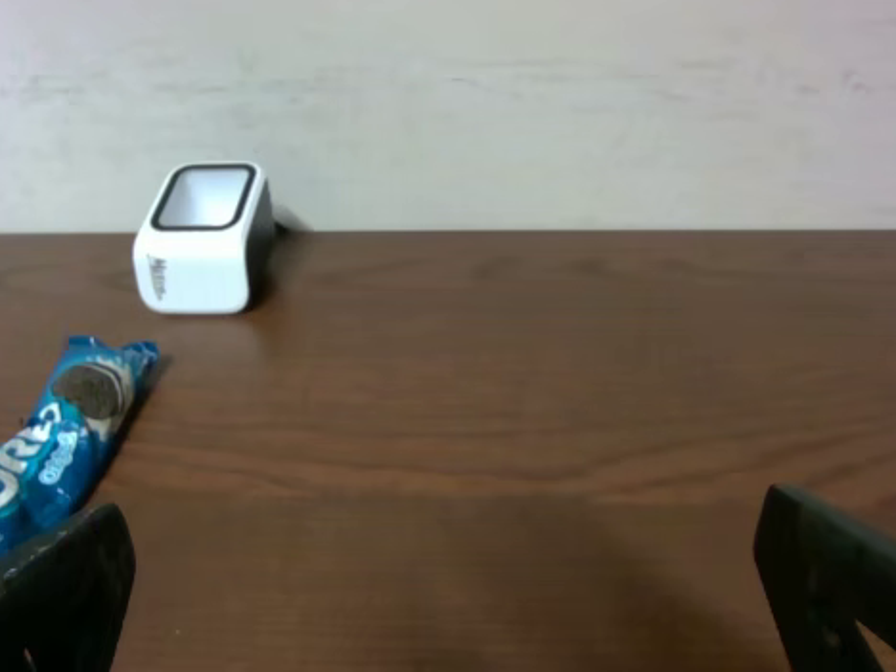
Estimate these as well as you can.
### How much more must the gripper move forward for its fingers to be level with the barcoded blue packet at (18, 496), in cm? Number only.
15.8

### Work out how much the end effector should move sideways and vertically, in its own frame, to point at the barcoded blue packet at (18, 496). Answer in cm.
19.6 left, then 12.4 down

